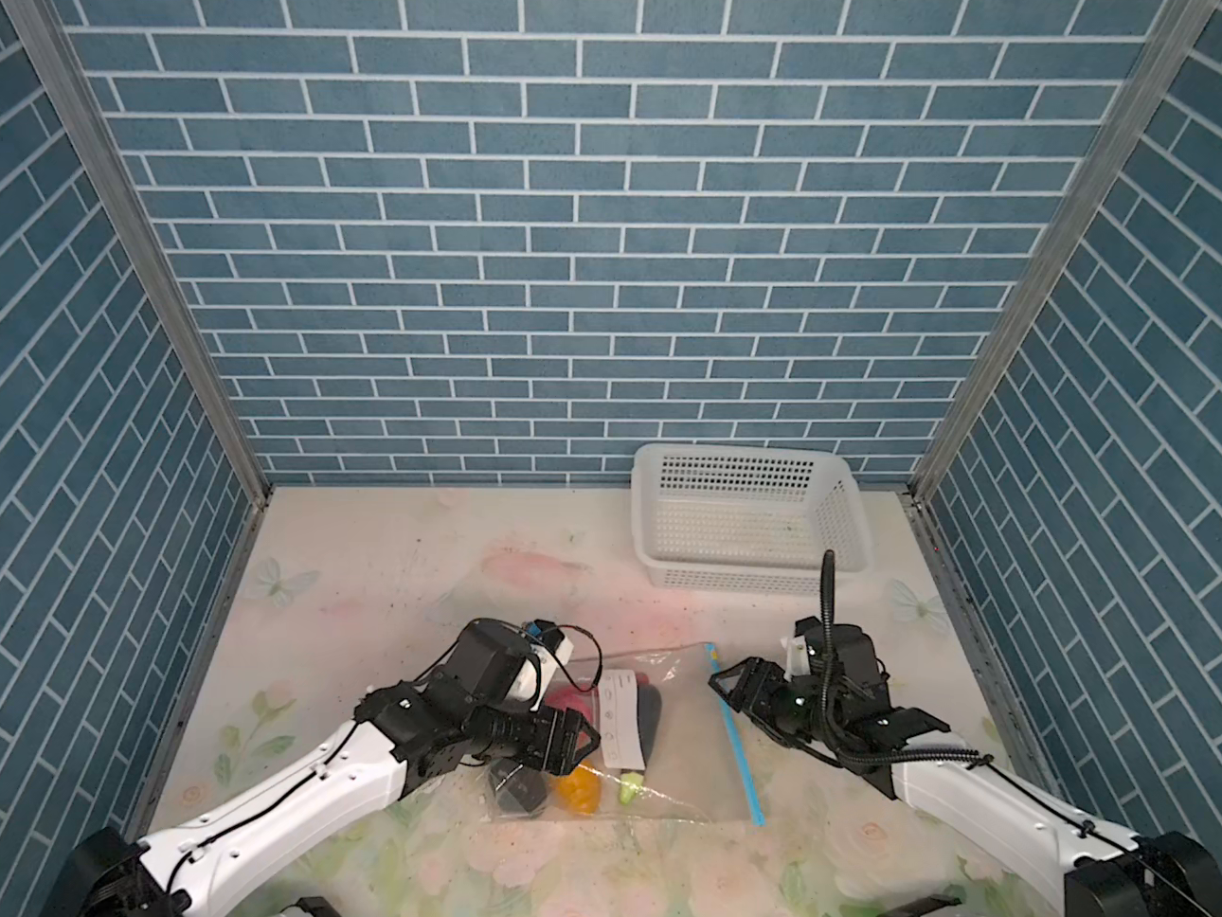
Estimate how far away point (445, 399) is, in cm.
112.6
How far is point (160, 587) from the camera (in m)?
0.98
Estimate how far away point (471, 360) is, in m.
1.07
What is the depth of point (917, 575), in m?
1.14
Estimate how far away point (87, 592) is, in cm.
82.7
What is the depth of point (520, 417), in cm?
115.6
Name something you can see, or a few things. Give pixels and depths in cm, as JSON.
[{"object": "white plastic mesh basket", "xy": [729, 518], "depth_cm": 118.9}]
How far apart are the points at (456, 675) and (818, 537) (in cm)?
75.3
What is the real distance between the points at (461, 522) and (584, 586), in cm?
25.5
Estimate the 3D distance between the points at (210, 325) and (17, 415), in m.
0.36
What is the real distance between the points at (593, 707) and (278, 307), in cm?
71.2
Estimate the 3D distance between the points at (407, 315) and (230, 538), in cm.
50.5
